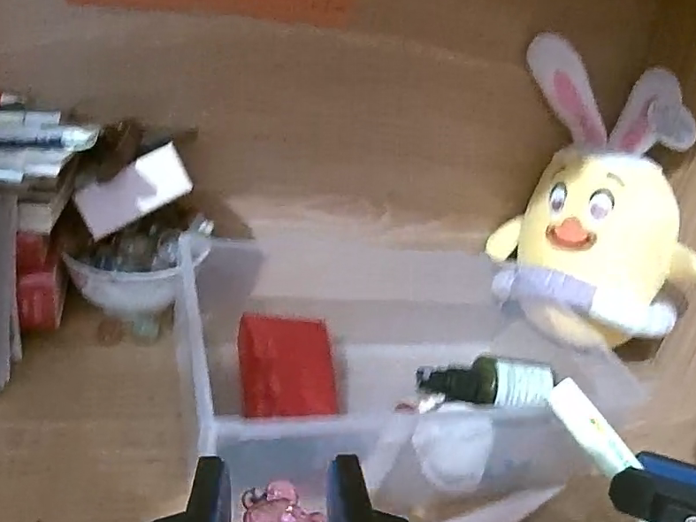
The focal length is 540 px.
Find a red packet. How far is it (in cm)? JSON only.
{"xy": [283, 357], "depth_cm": 33.0}
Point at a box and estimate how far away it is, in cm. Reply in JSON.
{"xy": [396, 313], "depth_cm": 39.4}
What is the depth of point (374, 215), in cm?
47.3
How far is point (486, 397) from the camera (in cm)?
32.0
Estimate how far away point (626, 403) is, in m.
0.264
